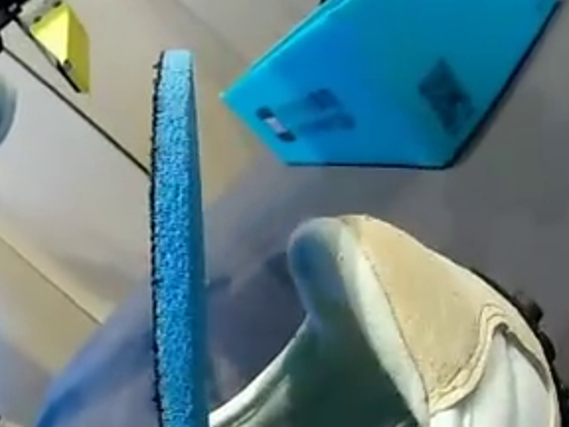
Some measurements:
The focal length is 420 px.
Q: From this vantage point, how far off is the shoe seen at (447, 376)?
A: roughly 2.5 inches
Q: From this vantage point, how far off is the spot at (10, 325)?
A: roughly 63.7 inches
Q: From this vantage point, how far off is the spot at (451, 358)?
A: roughly 2.6 inches
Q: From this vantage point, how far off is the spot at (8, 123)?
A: roughly 14.5 inches
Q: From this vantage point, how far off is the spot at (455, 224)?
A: roughly 10.0 inches
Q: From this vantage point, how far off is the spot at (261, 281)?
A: roughly 15.4 inches
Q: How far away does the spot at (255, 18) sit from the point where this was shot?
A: roughly 65.6 inches
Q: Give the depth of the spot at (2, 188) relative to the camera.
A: roughly 58.5 inches
